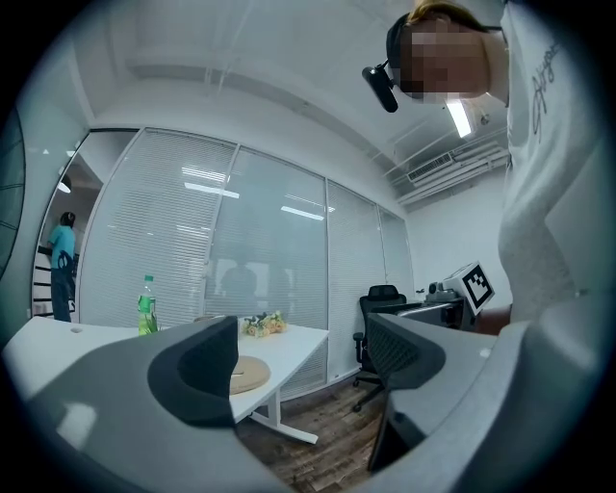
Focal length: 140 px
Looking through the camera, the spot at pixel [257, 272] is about 107 cm away.
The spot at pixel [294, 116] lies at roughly 172 cm from the camera.
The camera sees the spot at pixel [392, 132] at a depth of 190 cm.
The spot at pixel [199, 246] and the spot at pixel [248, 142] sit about 115 cm from each other.
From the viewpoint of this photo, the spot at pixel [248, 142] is 126 cm away.
